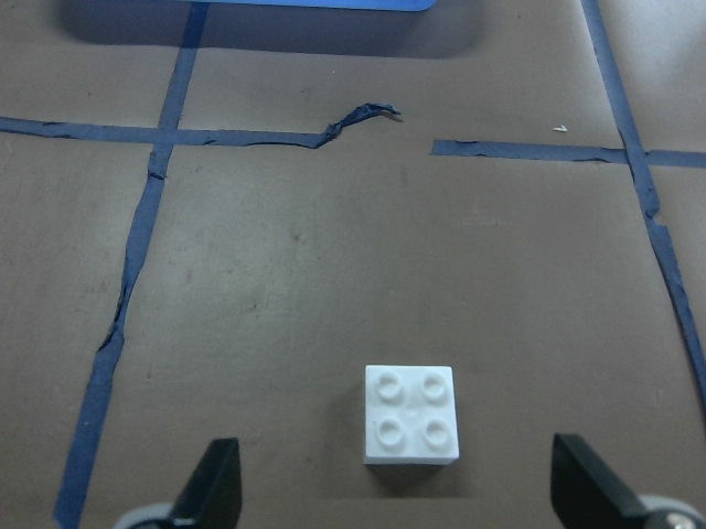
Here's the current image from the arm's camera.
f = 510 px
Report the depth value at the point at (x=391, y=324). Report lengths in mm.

It's roughly 217 millimetres from the lens.

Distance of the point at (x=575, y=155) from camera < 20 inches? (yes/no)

yes

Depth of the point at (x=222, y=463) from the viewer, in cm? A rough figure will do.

Estimated at 13 centimetres.

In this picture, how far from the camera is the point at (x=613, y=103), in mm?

The depth is 281 millimetres.

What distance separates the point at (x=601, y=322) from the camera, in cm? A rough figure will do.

I'd estimate 22 centimetres.

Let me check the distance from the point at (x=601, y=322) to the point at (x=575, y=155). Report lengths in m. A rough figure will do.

Close to 0.09 metres.

